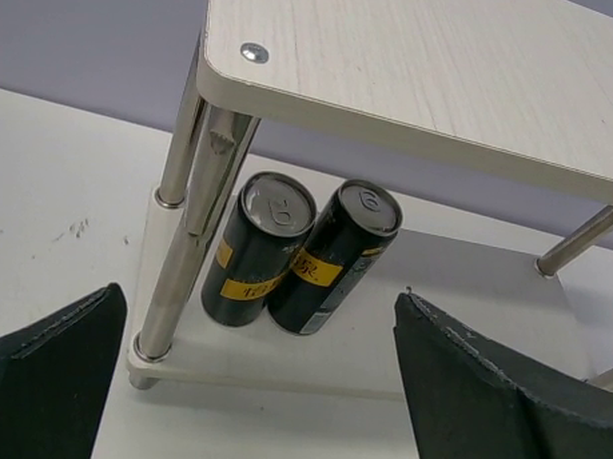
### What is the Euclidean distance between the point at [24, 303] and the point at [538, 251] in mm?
694

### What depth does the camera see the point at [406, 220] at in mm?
725

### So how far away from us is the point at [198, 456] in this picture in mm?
437

